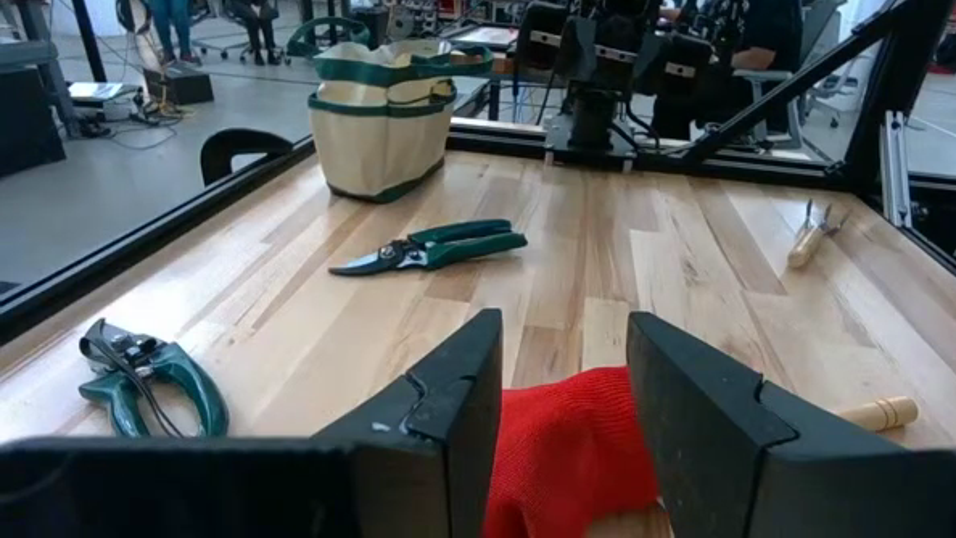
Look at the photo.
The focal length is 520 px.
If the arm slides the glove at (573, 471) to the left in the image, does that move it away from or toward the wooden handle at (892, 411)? away from
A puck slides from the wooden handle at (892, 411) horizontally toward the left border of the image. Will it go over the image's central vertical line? yes
